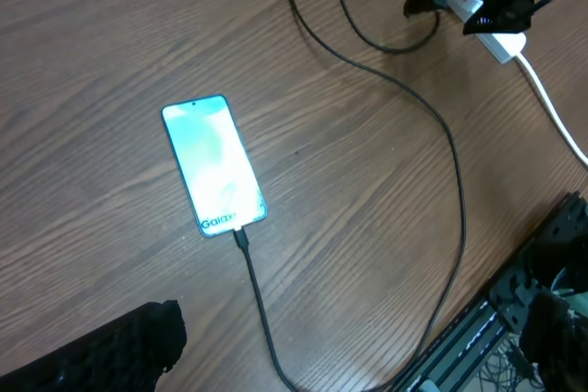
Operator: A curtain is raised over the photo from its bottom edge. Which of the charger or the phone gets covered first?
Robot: The charger.
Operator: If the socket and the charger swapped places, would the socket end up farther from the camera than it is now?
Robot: No.
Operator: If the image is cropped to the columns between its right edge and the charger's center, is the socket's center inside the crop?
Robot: Yes.
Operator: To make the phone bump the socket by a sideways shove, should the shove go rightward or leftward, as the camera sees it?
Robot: Rightward.
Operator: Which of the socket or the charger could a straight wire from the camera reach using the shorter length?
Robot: The charger.
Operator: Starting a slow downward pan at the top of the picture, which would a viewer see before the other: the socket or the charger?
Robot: The socket.
